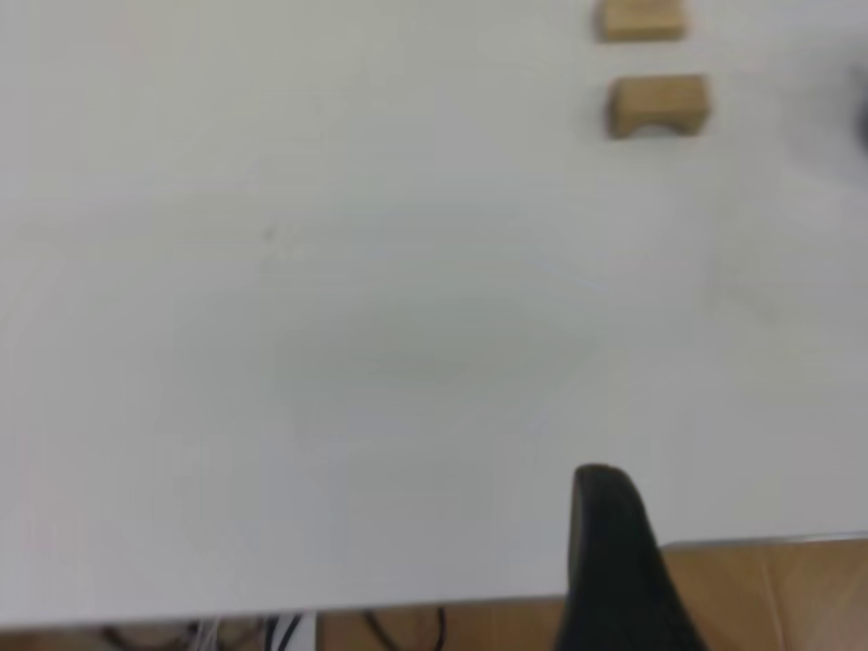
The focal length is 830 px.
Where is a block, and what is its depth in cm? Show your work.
Pixel: (673, 101)
Edge pixels: (611, 108), (710, 104)
Span in the image = √((710 − 611)² + (108 − 104)²) = 99 px
Actual span ≈ 6.1 cm
Distance = focal length × actual span / span in the image = 830 × 6.1 / 99 = 51.1 cm
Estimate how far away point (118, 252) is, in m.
0.524
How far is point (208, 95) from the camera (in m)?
0.572
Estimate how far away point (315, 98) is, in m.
0.571
